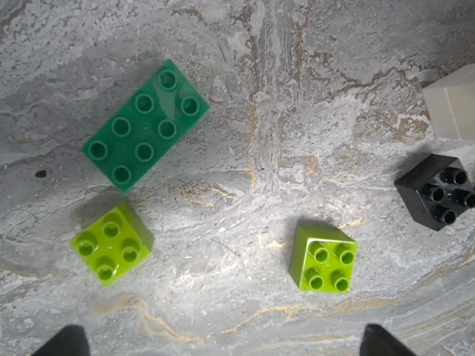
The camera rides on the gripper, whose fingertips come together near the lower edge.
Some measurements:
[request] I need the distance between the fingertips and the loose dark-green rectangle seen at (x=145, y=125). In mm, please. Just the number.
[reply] 102
